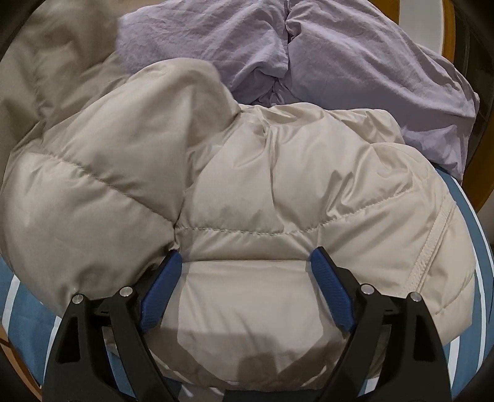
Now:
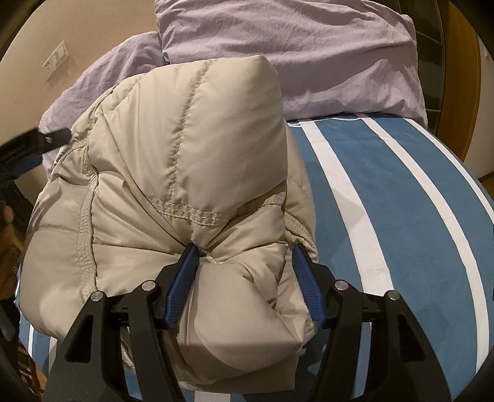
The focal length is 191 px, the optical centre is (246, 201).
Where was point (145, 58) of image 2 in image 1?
[268, 16]
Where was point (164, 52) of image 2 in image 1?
[295, 21]
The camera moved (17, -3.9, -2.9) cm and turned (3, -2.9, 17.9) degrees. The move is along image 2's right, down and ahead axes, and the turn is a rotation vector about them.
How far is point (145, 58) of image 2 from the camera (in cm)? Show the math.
In image 1: (268, 16)
Lens distortion: too large to triangulate
Depth ≈ 29.8 cm
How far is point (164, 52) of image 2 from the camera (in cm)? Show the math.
In image 1: (295, 21)
Lens distortion: too large to triangulate
Depth ≈ 28.2 cm
